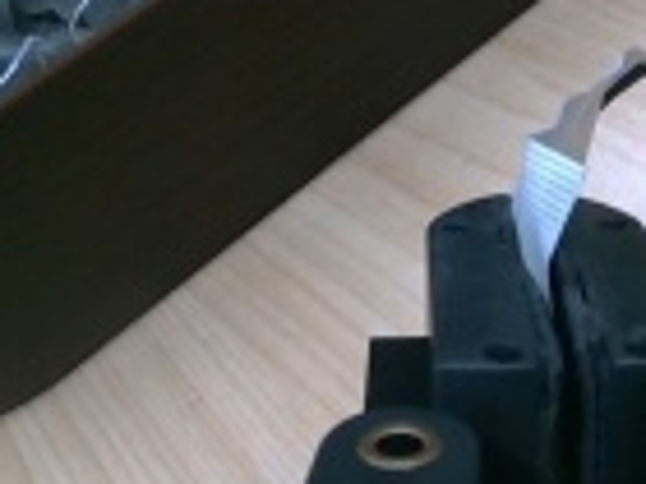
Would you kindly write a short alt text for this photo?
A black gripper holds a thin whitish strip over a pale wooden-looking surface beside a dark panel.

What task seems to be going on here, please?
Gripping a thin, pale strip

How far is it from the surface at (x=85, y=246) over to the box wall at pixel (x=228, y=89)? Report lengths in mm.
39 millimeters.

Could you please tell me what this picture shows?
A black gripper with a thin, pale, ridged strip between its jaws is seen above a light wood-grain surface, next to a dark brown panel with something greyish behind it.

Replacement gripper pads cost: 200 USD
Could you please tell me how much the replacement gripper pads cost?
The replacement gripper pads cost 200 USD.

